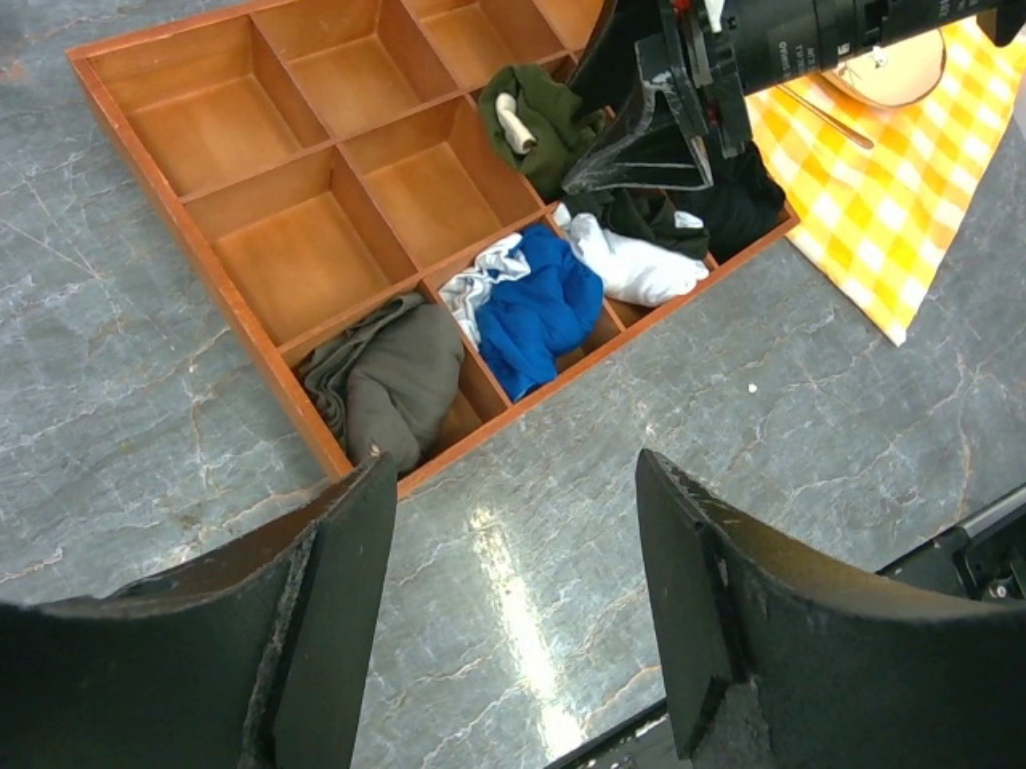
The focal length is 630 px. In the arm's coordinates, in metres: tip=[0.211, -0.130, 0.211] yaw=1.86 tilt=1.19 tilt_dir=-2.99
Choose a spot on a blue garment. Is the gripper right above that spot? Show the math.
Blue garment: at (539, 316)
Spot straight below the gripper: (393, 525)
Error right in the image ~ 0.065 m
Error up in the image ~ 0.108 m
Image right, in the arm's axes = (cos(yaw), sin(yaw)) = (cos(1.86), sin(1.86)) = (-0.285, 0.958)
Image up, in the arm's axes = (-sin(yaw), cos(yaw)) = (-0.958, -0.285)
Move = error right * image right + error up * image up = 0.065 * (-0.285, 0.958) + 0.108 * (-0.958, -0.285) = (-0.122, 0.031) m
Target = tip + move = (0.211, -0.130) + (-0.122, 0.031) = (0.089, -0.099) m
Distance to move = sqrt((-0.122)**2 + 0.031**2) = 0.126 m
Lined up (within 0.02 m)? 0.126 >= 0.02, so no
